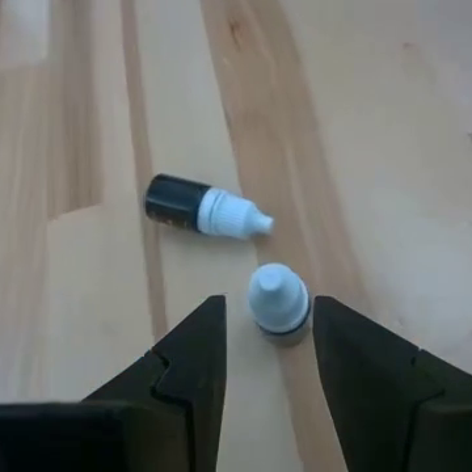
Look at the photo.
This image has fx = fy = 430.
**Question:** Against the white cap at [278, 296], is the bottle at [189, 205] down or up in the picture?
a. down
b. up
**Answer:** b

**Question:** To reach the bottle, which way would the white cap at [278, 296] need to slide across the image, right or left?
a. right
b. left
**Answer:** b

